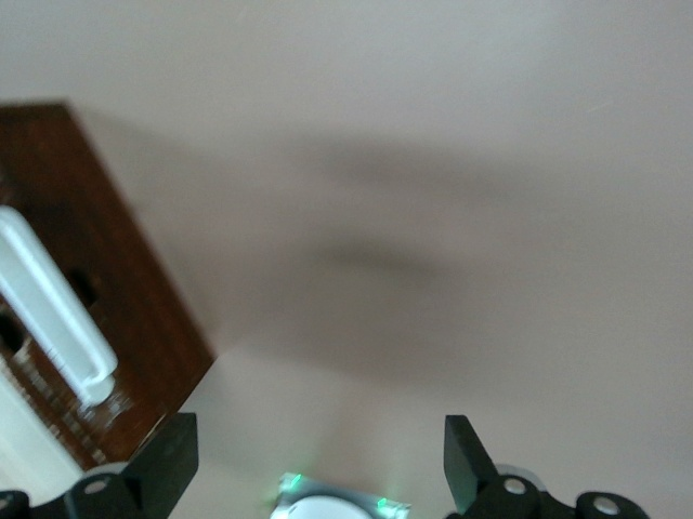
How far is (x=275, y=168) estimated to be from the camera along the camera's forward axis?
436mm

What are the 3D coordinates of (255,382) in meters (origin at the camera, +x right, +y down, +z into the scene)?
(-0.131, 0.162, 0.580)

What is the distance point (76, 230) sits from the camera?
1.422 feet

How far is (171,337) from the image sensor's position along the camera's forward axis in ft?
1.673

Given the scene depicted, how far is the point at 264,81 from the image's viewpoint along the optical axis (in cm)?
39.8

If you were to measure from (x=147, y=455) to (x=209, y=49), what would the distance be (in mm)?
387

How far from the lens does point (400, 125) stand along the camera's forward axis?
0.395 m

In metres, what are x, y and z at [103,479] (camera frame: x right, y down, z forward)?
(-0.060, 0.052, 0.101)

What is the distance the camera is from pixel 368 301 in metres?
0.489

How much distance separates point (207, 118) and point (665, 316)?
51.6cm

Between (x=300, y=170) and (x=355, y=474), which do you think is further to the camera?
(x=355, y=474)

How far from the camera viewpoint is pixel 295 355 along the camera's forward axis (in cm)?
54.5

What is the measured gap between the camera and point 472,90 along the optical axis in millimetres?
371

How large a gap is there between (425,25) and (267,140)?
0.588 feet

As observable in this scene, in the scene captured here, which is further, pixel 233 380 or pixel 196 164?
pixel 233 380

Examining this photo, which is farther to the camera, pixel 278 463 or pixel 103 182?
pixel 278 463

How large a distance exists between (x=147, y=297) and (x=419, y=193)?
33.6cm

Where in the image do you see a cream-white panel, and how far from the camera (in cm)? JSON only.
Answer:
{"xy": [22, 443], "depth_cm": 38.8}

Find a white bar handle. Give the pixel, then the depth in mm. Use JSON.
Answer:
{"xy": [54, 308], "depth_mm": 393}
